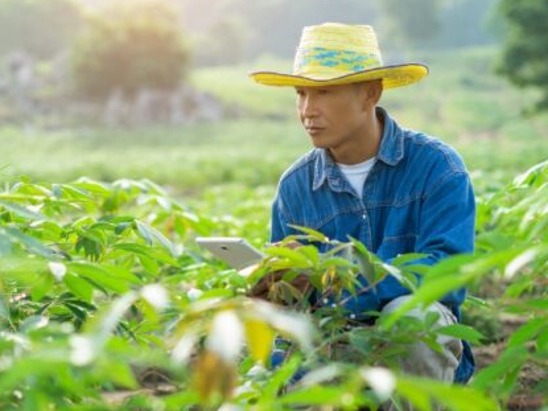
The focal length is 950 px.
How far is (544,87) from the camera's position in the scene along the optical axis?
94.0ft

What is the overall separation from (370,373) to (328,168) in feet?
6.08

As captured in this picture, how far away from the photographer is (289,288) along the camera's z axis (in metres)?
2.24

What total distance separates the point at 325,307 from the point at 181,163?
62.4 ft

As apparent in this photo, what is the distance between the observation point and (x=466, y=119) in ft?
135

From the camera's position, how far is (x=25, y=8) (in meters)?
65.5

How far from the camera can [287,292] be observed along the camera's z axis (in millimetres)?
2376

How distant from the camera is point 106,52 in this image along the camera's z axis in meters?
44.0

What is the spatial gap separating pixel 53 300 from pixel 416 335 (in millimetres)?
887

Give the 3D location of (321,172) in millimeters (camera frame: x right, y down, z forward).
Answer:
(154, -107, 3099)

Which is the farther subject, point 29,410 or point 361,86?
point 361,86

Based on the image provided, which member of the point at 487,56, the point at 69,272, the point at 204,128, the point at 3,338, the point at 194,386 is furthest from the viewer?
the point at 487,56

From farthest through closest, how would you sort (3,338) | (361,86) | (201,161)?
(201,161) → (361,86) → (3,338)

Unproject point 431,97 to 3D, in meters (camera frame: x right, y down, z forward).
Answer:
(7.81, -5.39, 47.69)

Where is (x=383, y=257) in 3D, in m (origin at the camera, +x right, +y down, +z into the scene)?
(0.34, 0.16, 2.95)

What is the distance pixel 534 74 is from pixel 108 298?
2739 cm

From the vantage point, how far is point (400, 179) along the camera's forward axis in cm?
298

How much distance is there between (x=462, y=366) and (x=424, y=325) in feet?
2.79

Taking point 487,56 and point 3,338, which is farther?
point 487,56

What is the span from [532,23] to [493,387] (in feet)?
95.4

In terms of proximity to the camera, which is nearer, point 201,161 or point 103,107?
point 201,161

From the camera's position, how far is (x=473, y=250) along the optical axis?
283cm

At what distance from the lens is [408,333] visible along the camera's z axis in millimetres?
2237
